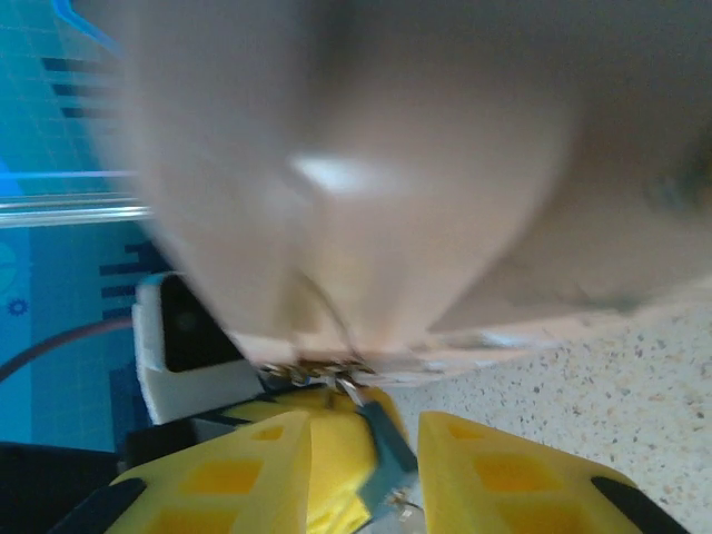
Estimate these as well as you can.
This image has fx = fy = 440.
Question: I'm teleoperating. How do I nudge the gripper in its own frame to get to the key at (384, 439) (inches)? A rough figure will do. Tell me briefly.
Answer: 0 inches right, 1 inch down and 1 inch forward.

